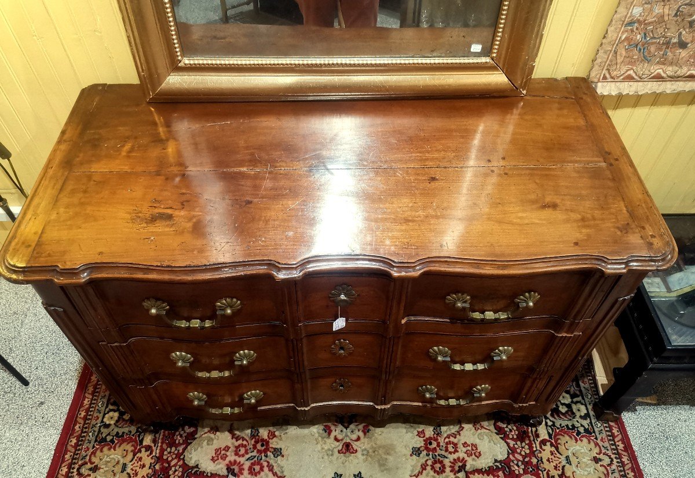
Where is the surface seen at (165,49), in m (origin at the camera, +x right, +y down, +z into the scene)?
(-0.46, -0.48, 1.23)

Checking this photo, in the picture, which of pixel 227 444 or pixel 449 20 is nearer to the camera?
pixel 449 20

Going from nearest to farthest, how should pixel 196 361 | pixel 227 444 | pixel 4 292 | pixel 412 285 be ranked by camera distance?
pixel 412 285 → pixel 196 361 → pixel 227 444 → pixel 4 292

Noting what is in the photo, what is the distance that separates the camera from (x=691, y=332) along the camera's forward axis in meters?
1.42

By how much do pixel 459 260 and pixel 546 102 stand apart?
61 cm

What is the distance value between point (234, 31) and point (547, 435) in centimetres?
157

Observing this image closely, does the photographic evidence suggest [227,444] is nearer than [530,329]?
No

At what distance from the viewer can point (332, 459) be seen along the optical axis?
159cm

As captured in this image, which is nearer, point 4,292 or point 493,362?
point 493,362

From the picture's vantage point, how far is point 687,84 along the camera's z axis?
1.45 metres

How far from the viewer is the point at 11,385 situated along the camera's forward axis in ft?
5.65

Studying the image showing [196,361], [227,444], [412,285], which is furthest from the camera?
[227,444]

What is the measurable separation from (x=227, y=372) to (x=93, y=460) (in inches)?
25.0

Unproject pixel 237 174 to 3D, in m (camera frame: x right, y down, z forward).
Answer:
(-0.26, -0.15, 1.16)

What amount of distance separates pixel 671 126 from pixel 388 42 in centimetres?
102

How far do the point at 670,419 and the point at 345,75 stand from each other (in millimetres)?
1572

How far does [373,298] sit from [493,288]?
0.28 meters

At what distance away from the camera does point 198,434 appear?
164 centimetres

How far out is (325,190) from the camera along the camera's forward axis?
1124mm

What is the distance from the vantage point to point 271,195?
1114mm

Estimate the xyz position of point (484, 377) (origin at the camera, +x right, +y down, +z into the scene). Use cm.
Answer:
(40, 40, 143)

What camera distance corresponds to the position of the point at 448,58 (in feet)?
4.25

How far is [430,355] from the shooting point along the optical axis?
52.4 inches
